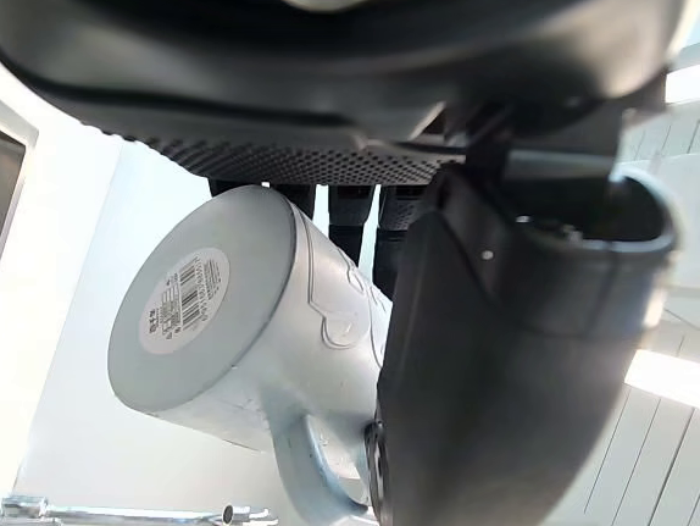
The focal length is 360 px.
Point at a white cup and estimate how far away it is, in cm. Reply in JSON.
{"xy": [249, 333], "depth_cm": 7.3}
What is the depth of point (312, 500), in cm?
8.4
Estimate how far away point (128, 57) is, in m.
0.044
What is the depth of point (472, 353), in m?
0.050
